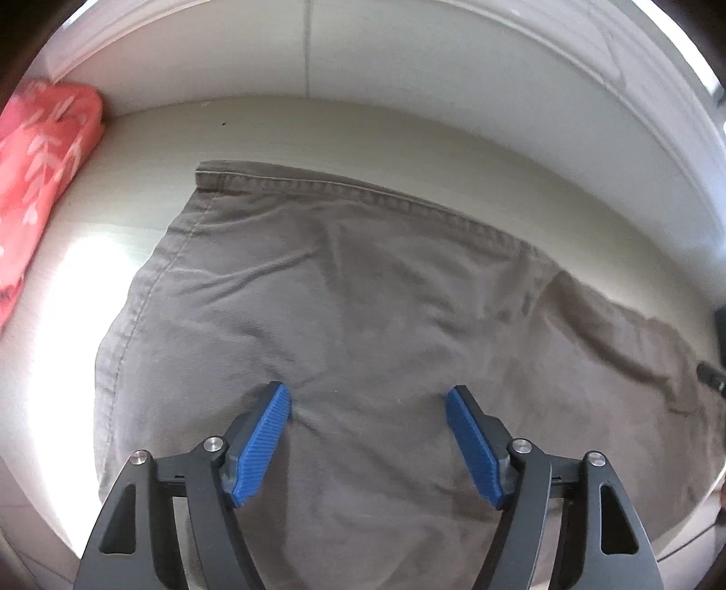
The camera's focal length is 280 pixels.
<question>I'd like the distance from the camera to the point at (462, 289).
Options: 18.8 cm | 32.7 cm</question>
<answer>18.8 cm</answer>
<question>From the camera's viewpoint, is the point at (242, 278) closer in than the point at (275, 515)?
Options: No | Yes</question>
<answer>No</answer>
<question>What depth would a depth sensor at the camera report for the point at (253, 243)?
Options: 11.4 cm | 7.3 cm | 18.0 cm</question>
<answer>18.0 cm</answer>
<question>Less than 9 cm between the lens and the point at (522, 405)?
Options: No | Yes</question>
<answer>No</answer>
<question>What's the distance to the point at (355, 264) from the camera position?
Options: 8.5 cm | 18.6 cm | 3.9 cm</question>
<answer>18.6 cm</answer>
